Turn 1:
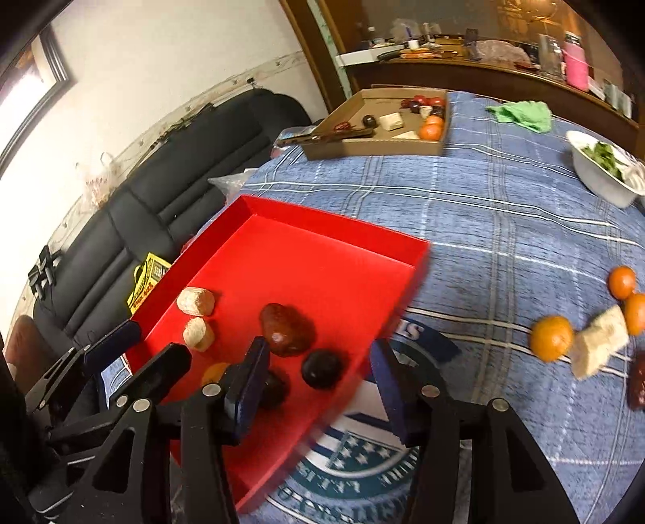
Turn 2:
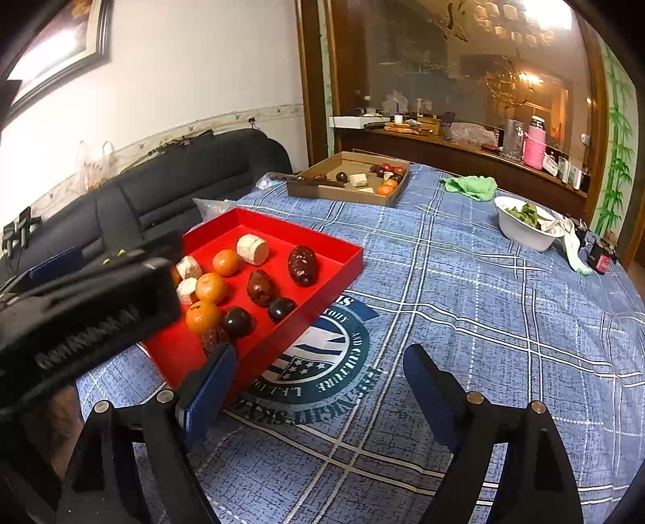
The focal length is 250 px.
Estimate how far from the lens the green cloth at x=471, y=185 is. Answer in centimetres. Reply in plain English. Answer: The camera is separated from the green cloth at x=471, y=185 by 48.8 centimeters.
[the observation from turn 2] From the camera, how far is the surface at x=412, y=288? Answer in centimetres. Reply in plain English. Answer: The surface at x=412, y=288 has a depth from the camera of 26.5 centimeters.
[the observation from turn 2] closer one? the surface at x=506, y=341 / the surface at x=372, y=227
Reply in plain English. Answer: Of the surface at x=372, y=227 and the surface at x=506, y=341, the one nearer the lens is the surface at x=506, y=341.
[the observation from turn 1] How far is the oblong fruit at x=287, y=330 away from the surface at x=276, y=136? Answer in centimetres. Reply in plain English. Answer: A string stretched from the oblong fruit at x=287, y=330 to the surface at x=276, y=136 would measure 112.7 centimeters.
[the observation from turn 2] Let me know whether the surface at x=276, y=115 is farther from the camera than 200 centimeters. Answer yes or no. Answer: no
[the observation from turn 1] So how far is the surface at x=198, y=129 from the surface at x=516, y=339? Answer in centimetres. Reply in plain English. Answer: distance from the surface at x=198, y=129 to the surface at x=516, y=339 is roughly 123.6 centimeters
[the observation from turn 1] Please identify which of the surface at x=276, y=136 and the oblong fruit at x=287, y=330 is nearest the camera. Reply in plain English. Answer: The nearer to the camera, of the surface at x=276, y=136 and the oblong fruit at x=287, y=330, is the oblong fruit at x=287, y=330.
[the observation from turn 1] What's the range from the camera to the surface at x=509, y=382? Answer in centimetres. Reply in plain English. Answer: The range from the camera to the surface at x=509, y=382 is 11.3 centimeters.
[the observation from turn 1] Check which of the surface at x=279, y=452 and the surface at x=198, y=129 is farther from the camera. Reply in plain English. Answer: Between the surface at x=198, y=129 and the surface at x=279, y=452, the one that lies farther from the camera is the surface at x=198, y=129.
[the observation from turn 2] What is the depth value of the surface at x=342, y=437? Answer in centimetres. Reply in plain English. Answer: The surface at x=342, y=437 is at a depth of 14.6 centimeters.
